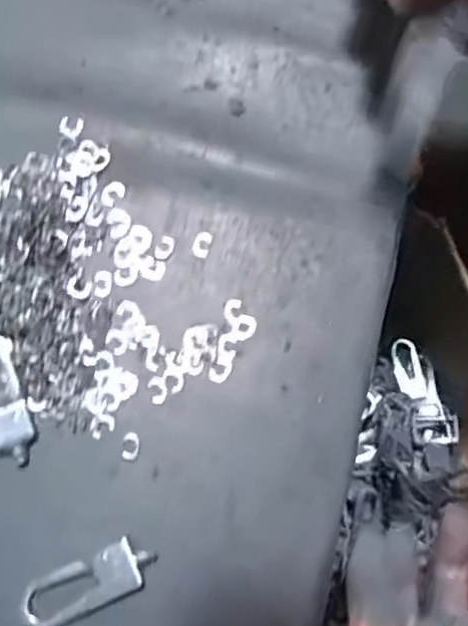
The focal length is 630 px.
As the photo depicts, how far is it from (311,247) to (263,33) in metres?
0.089

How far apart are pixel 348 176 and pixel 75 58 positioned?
0.114 m

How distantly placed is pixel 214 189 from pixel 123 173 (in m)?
0.034

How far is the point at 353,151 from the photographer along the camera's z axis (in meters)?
0.237

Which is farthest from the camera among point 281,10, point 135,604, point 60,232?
point 281,10

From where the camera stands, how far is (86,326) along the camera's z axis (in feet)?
0.708

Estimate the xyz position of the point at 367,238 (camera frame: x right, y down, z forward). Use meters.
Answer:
(0.048, -0.027, 0.232)

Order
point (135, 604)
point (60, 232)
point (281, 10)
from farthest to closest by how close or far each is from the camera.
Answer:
point (281, 10) > point (60, 232) > point (135, 604)

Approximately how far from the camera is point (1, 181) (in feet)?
0.738

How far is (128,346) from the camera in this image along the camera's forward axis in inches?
8.56

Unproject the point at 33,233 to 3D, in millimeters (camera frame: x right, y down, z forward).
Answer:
(-71, -28, 219)

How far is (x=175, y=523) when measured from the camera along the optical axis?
0.207 m

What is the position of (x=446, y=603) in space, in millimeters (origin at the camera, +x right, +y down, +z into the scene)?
(87, 119, 271)

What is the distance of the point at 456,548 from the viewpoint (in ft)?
0.900

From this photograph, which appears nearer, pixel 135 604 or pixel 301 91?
pixel 135 604

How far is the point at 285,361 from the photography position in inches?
8.59

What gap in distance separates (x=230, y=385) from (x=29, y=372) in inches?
2.65

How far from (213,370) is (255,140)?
0.087 m

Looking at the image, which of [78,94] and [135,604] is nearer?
[135,604]

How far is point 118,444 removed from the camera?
0.692 feet

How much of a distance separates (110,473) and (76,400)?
0.086ft

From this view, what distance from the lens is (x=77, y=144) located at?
0.226 metres

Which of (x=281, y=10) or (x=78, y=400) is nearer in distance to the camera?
(x=78, y=400)
